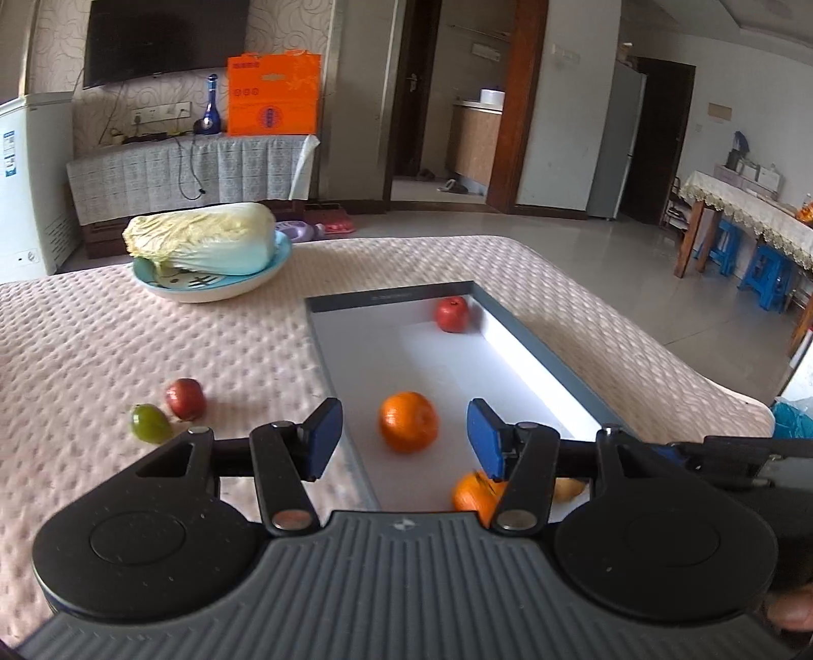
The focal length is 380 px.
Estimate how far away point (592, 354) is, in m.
0.369
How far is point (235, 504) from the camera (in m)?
0.191
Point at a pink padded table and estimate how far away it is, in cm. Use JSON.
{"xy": [153, 346], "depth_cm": 29.8}
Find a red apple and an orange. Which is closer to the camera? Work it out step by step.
Red apple: pixel (453, 312), depth: about 35.5 cm
Orange: pixel (409, 421), depth: about 22.5 cm
Comparison: 22.5 < 35.5
Answer: orange
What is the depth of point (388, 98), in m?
1.888
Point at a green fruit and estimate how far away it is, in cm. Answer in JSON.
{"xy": [148, 423], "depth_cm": 20.5}
